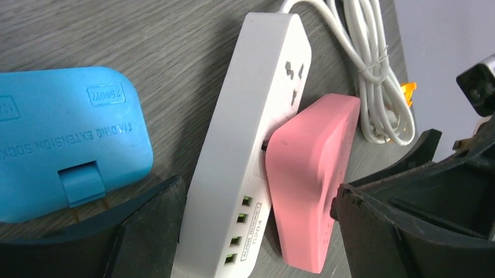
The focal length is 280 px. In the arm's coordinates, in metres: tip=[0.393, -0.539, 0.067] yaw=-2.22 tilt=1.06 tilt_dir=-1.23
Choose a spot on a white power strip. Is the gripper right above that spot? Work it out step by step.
White power strip: pixel (229, 204)
Spot straight below the gripper: (255, 185)
Error right in the picture ≈ -0.018 m
Error up in the picture ≈ -0.008 m
Picture right, in the arm's axes = (cos(yaw), sin(yaw)) = (cos(-2.22), sin(-2.22)) = (-0.605, -0.797)
Picture up, in the arm's axes = (-sin(yaw), cos(yaw)) = (0.797, -0.605)
Move = error right × picture right + error up × picture up = -0.018 × (-0.605, -0.797) + (-0.008) × (0.797, -0.605) = (0.005, 0.019) m
Goal = tip + move = (0.393, -0.539) + (0.005, 0.019) = (0.398, -0.520) m
Distance to move = √(0.005² + 0.019²) = 0.01965 m
Lined up (within 0.02 m)? 0.01965 < 0.02, so yes
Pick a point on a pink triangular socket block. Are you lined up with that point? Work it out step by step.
Pink triangular socket block: pixel (308, 150)
Spot straight below the gripper: (255, 185)
Error right in the picture ≈ 0.016 m
Error up in the picture ≈ 0.020 m
Picture right, in the arm's axes = (cos(yaw), sin(yaw)) = (cos(-2.22), sin(-2.22)) = (-0.605, -0.797)
Picture up, in the arm's axes = (-sin(yaw), cos(yaw)) = (0.797, -0.605)
Move = error right × picture right + error up × picture up = 0.016 × (-0.605, -0.797) + 0.020 × (0.797, -0.605) = (0.006, -0.025) m
Goal = tip + move = (0.393, -0.539) + (0.006, -0.025) = (0.399, -0.564) m
Distance to move = √(0.006² + (-0.025)²) = 0.026 m
Lined up (within 0.02 m)? 0.026 ≥ 0.02, so no
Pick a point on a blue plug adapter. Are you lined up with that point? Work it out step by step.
Blue plug adapter: pixel (76, 148)
Spot straight below the gripper: (255, 185)
Error right in the picture ≈ -0.080 m
Error up in the picture ≈ 0.022 m
Picture right, in the arm's axes = (cos(yaw), sin(yaw)) = (cos(-2.22), sin(-2.22)) = (-0.605, -0.797)
Picture up, in the arm's axes = (-sin(yaw), cos(yaw)) = (0.797, -0.605)
Move = error right × picture right + error up × picture up = -0.080 × (-0.605, -0.797) + 0.022 × (0.797, -0.605) = (0.066, 0.050) m
Goal = tip + move = (0.393, -0.539) + (0.066, 0.050) = (0.459, -0.489) m
Distance to move = √(0.066² + 0.050²) = 0.083 m
Lined up (within 0.02 m)? 0.083 ≥ 0.02, so no
